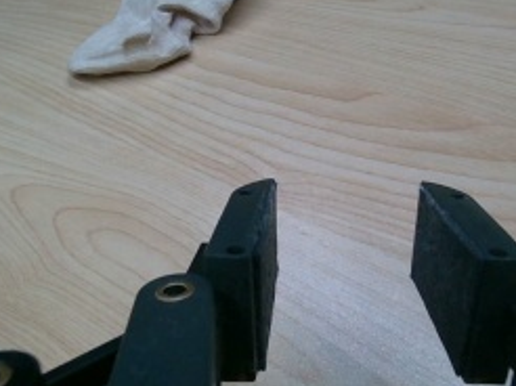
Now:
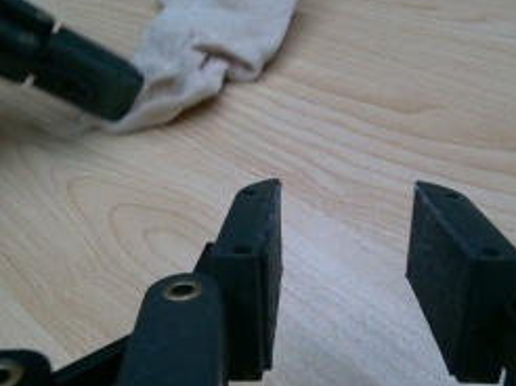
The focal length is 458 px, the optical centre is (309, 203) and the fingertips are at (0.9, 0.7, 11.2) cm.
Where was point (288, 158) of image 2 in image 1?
[230, 152]
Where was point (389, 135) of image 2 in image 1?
[328, 123]
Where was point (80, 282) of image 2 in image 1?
[23, 286]
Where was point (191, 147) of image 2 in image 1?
[134, 148]
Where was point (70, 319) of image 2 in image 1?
[13, 323]
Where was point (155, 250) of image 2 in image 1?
[99, 250]
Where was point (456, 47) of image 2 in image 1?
[394, 35]
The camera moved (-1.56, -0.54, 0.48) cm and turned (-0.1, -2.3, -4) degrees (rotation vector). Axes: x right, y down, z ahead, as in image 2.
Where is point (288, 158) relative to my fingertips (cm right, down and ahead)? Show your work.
Match in image 1: (230, 152)
Lens distortion: small
Corrected for the turn = (230, 152) rotated by (0.1, 2.3, 4) degrees = (253, 147)
Shift in x = 253 - 288 = -35 px
Pixels from centre = 253 - 309 = -56 px
Depth = (focal length * move right - pixels from centre * move ahead) / shift = (458 * (-1.56) - (-56) * 0.48) / (-35) = (-714.48 - (-26.88)) / (-35) = -687.6 / (-35) = 19.6 cm
Right of the camera = (x - centre x) * depth / focal length = (288 - 309) * 19.6 / 458 = -0.9 cm
Down from the camera = (y - centre y) * depth / focal length = (158 - 203) * 19.6 / 458 = -1.9 cm
Offset = (right, down, depth) - fingertips = (-0.9, -1.9, 19.6) - (0.9, 0.7, 11.2) = (-1.8, -2.6, 8.4) cm
If I closed now, would that point be between the fingertips? no
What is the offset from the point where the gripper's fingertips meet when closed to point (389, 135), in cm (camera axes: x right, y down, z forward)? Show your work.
Match in image 1: (328, 123)
Lens distortion: small
Corrected for the turn = (328, 123) rotated by (0.1, 2.3, 4) degrees = (352, 124)
Shift in x = 352 - 389 = -37 px
Pixels from centre = 352 - 309 = 43 px
Depth = (focal length * move right - pixels from centre * move ahead) / shift = (458 * (-1.56) - 43 * 0.48) / (-37) = (-714.48 - 20.64) / (-37) = -735.12 / (-37) = 19.9 cm
Right of the camera = (x - centre x) * depth / focal length = (389 - 309) * 19.9 / 458 = 3.5 cm
Down from the camera = (y - centre y) * depth / focal length = (135 - 203) * 19.9 / 458 = -3.0 cm
Offset = (right, down, depth) - fingertips = (3.5, -3.0, 19.9) - (0.9, 0.7, 11.2) = (2.6, -3.7, 8.7) cm
If I closed now, would that point be between the fingertips? no
